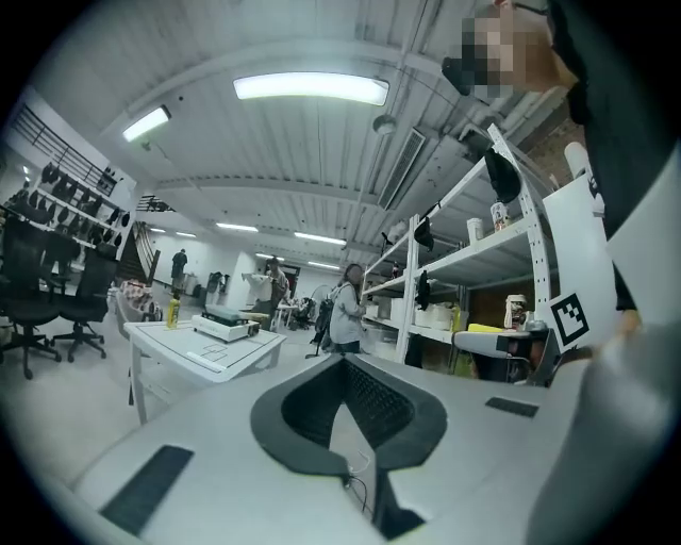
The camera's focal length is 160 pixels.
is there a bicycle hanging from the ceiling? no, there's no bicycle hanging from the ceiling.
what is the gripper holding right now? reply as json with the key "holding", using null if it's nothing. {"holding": null}
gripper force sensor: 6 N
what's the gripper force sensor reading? it reads 6 N.
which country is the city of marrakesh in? marrakesh is in morocco.
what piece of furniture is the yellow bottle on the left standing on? the yellow bottle is standing on a white table.
What depth does the camera see pixel <225, 320> at, in feet? 2.5 ft
Is pixel <370, 128> further away from the camera than the table at <202, 352>? True or false? True
Check whether the distance from the camera to pixel <397, 161> is below 4 ft. True or false? False
